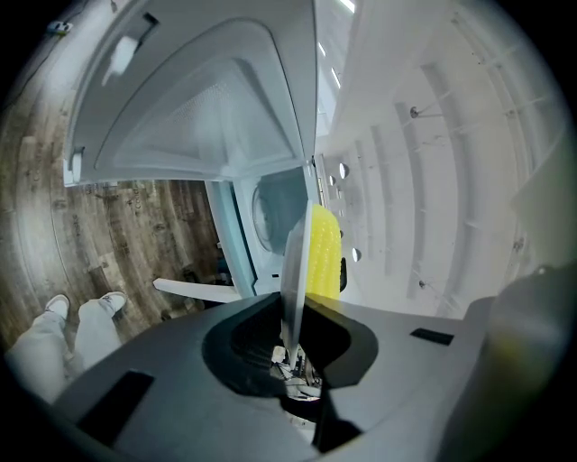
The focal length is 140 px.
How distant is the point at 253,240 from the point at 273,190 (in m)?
0.250

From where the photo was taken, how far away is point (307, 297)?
93 millimetres

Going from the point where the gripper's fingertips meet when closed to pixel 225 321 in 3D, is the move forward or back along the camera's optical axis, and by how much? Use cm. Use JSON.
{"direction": "back", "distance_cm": 4.8}

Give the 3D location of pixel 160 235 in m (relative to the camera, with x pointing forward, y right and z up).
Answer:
(0.716, -0.848, -0.051)

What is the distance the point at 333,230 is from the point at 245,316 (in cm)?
9.7

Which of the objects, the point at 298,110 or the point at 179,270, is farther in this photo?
the point at 179,270

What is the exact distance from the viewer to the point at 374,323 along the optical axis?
56 mm

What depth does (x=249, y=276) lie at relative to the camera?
1.363 feet

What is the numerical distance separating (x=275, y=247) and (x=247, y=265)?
0.135 meters

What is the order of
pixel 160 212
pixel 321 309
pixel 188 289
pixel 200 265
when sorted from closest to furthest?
pixel 321 309 → pixel 188 289 → pixel 160 212 → pixel 200 265

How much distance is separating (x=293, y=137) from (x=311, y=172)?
0.546 feet

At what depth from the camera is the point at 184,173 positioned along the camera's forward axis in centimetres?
18.1

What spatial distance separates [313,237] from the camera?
11.2cm

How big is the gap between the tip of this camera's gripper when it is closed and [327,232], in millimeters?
58

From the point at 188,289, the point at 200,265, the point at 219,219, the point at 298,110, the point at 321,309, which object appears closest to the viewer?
the point at 321,309

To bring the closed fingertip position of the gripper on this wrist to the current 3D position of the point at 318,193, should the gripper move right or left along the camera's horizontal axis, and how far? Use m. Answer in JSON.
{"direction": "right", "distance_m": 0.074}

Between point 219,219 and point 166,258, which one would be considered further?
point 166,258

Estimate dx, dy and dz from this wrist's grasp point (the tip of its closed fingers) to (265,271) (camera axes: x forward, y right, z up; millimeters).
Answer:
(310, -79, -84)

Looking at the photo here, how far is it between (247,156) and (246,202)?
0.563 feet

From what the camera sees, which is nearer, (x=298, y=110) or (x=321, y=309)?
(x=321, y=309)

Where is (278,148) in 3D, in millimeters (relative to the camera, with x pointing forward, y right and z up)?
(210, -16, 135)

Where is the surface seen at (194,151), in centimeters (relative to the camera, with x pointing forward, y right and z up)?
(13.8, -11.7, 9.7)

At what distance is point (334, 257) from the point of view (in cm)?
11.7

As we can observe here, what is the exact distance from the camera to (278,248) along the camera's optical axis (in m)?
0.507

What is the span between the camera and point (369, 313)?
6.4 cm

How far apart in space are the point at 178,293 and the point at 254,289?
0.479 m

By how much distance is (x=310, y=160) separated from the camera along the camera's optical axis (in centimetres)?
30.5
